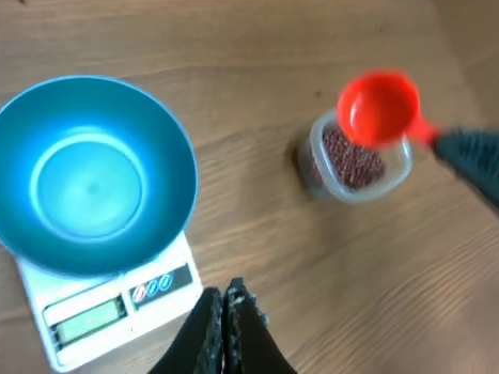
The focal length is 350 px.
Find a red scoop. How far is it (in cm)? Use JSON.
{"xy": [380, 117], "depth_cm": 29.8}
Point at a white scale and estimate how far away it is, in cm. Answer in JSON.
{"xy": [93, 311], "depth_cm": 32.3}
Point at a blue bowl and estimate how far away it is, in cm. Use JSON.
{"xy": [86, 180], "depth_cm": 33.0}
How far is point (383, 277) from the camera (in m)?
0.513
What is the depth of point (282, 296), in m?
0.434
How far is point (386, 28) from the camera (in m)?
0.679
